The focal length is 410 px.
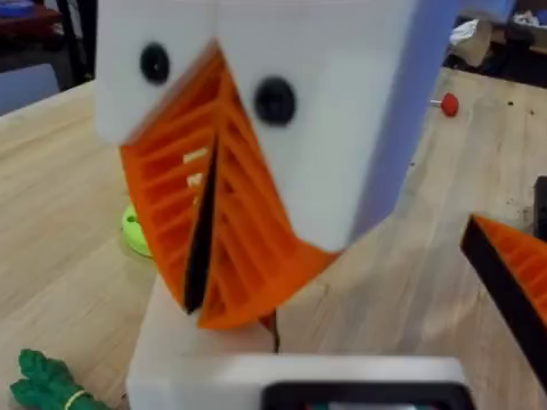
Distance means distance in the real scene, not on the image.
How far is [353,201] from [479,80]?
2.897 ft

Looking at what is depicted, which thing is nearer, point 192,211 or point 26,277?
point 192,211

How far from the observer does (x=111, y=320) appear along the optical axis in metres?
0.332

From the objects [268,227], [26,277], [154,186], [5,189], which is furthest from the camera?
[5,189]

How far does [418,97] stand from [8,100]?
5.381ft

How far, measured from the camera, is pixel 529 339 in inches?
5.92

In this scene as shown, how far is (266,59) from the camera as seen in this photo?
0.102 metres

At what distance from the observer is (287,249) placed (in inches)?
4.71

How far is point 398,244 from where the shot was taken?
1.409ft

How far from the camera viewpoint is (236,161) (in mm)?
125

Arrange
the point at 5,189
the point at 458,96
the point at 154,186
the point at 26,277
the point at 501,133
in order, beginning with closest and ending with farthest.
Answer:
1. the point at 154,186
2. the point at 26,277
3. the point at 5,189
4. the point at 501,133
5. the point at 458,96

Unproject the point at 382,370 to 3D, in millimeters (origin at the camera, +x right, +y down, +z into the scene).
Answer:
(22, 33, 83)

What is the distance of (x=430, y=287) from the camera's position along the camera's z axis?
1.261 feet

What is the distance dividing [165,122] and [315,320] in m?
0.255

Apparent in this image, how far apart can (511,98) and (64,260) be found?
789mm

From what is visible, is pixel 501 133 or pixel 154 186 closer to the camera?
pixel 154 186

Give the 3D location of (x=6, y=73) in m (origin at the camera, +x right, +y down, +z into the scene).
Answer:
(-0.895, -0.441, 1.392)

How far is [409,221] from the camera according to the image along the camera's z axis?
461 mm

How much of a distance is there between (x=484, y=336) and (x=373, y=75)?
328 mm

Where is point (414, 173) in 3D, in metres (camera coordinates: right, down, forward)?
(0.183, -0.041, 0.540)

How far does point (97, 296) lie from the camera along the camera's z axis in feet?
1.152

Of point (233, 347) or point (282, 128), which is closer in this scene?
point (282, 128)

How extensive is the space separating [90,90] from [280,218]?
66.9cm
